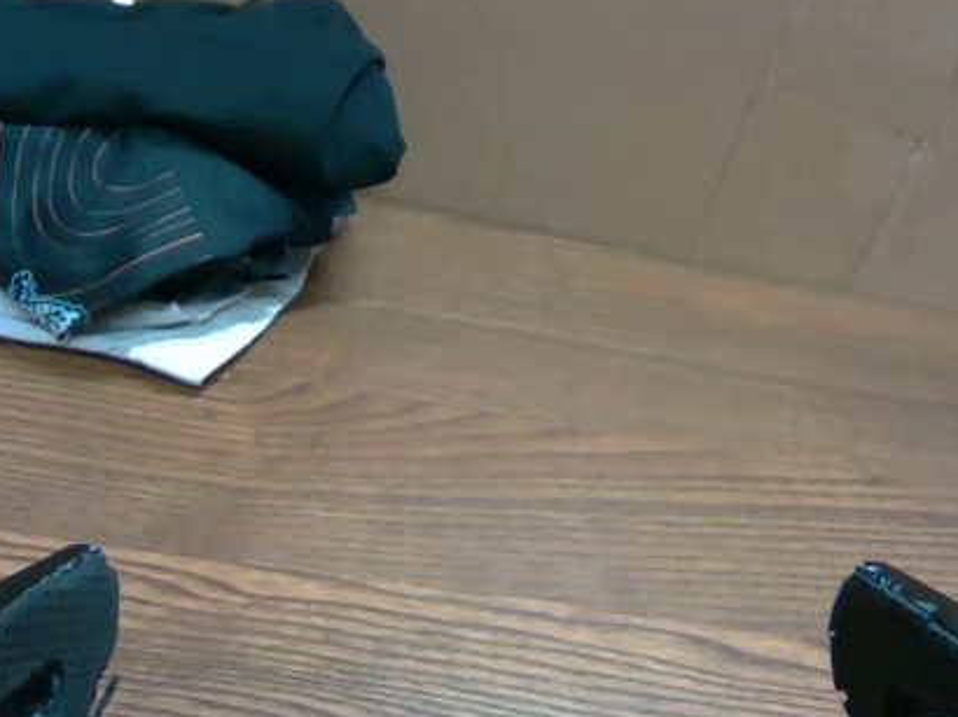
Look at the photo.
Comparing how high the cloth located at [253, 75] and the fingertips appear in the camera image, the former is higher.
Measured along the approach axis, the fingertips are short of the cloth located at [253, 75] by 33 centimetres.
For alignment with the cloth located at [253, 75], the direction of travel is left.
